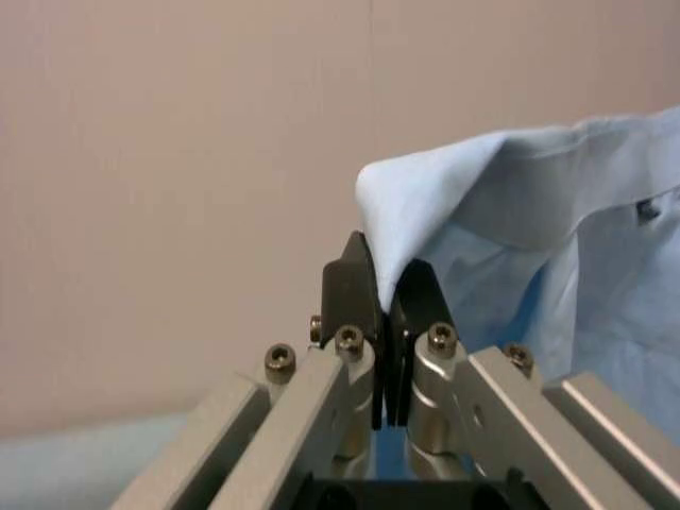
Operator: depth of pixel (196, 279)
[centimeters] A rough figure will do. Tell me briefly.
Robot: Maybe 60 cm.
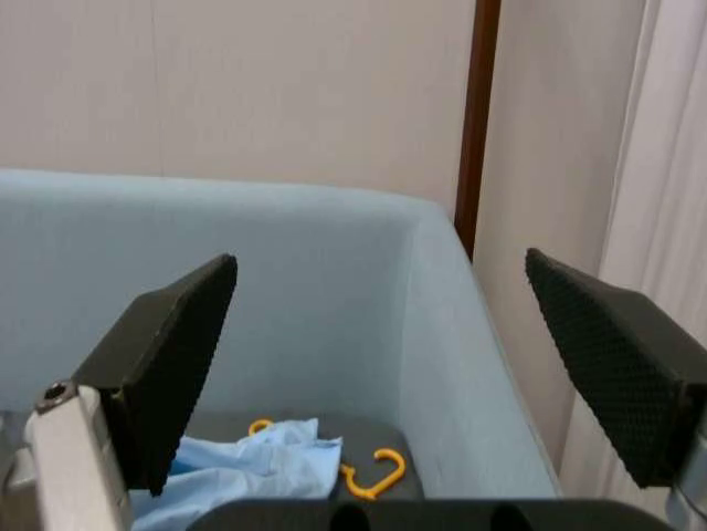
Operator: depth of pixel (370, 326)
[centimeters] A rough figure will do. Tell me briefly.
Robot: Maybe 76 cm.
